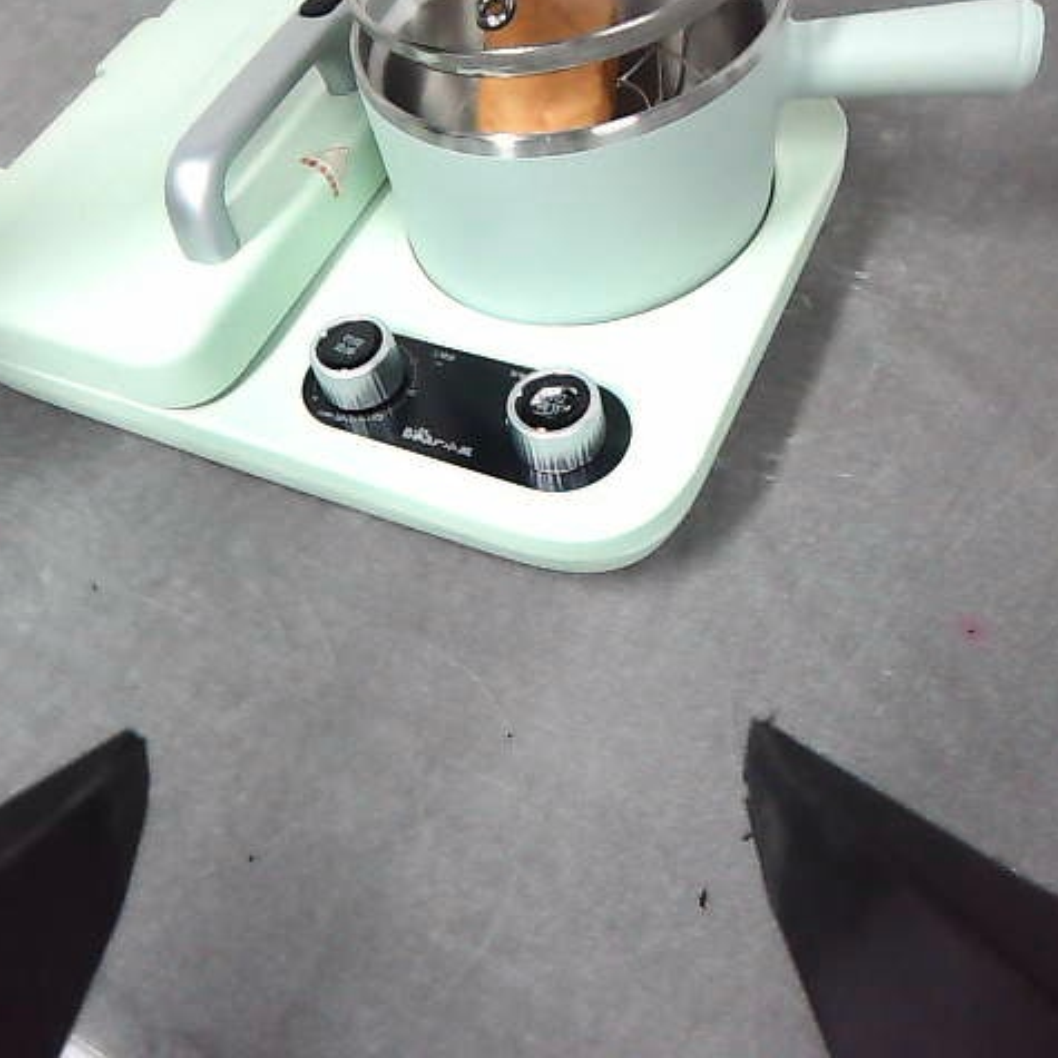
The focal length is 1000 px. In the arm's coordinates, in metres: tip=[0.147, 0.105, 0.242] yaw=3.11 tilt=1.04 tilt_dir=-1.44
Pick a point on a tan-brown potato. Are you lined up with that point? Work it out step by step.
Tan-brown potato: pixel (542, 90)
Where the gripper would land if lowered straight down: below the picture
Offset right in the picture ~ 0.011 m
Offset up in the picture ~ 0.277 m
Picture right, in the arm's axes = (cos(yaw), sin(yaw)) = (cos(3.11), sin(3.11)) = (-1.000, 0.032)
Picture up, in the arm's axes = (-sin(yaw), cos(yaw)) = (-0.032, -1.000)
Move = offset right * picture right + offset up * picture up = 0.011 * (-1.000, 0.032) + 0.277 * (-0.032, -1.000) = (-0.020, -0.277) m
Goal = tip + move = (0.147, 0.105) + (-0.020, -0.277) = (0.127, -0.172) m
Distance to move = sqrt((-0.020)**2 + (-0.277)**2) = 0.278 m
Lined up (within 0.02 m)? 0.278 >= 0.02, so no
